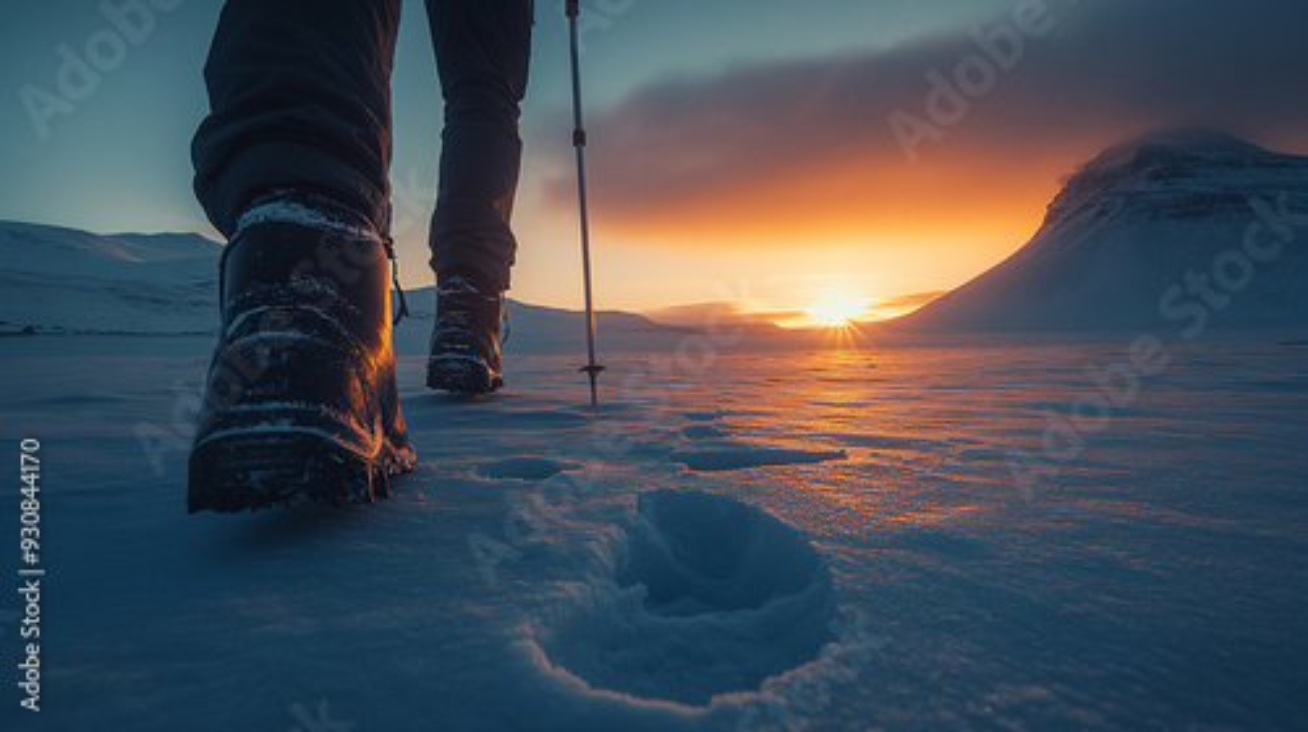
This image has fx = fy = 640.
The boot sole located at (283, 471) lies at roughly 35.0 cm from the camera.
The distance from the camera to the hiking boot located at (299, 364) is 39.0 cm.
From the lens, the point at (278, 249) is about 43.1 cm away.
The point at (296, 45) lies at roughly 47.9 cm from the camera.
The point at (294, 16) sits 48.6 cm from the camera.
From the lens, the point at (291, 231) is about 43.8 cm away.
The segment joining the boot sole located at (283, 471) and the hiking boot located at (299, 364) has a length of 7.2 cm.
